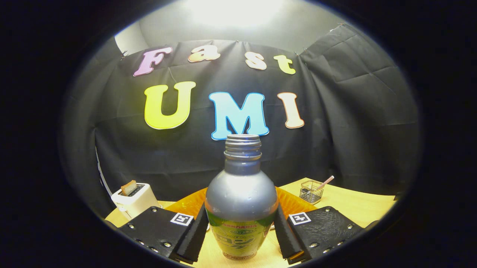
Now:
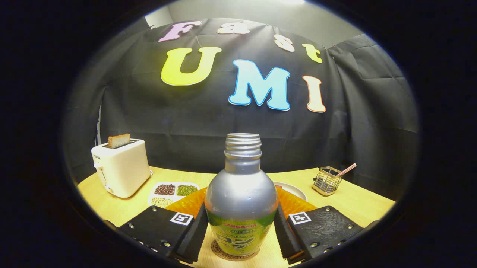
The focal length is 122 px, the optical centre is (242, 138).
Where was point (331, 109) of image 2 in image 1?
[310, 119]
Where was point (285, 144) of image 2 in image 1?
[271, 164]
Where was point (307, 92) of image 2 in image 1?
[284, 110]
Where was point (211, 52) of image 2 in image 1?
[186, 88]
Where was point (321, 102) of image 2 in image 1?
[298, 117]
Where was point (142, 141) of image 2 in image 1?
[148, 185]
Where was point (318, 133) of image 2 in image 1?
[300, 147]
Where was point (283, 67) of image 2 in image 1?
[257, 90]
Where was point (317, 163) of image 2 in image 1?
[306, 172]
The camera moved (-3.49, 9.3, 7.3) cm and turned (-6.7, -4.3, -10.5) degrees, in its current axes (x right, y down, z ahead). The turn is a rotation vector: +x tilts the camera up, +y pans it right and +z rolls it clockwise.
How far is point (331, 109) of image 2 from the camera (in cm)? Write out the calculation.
Match in image 1: (310, 119)
Lens distortion: too large to triangulate
Depth ≈ 70.7 cm
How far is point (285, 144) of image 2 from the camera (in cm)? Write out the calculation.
Match in image 1: (271, 164)
Lens distortion: too large to triangulate
Depth ≈ 62.3 cm
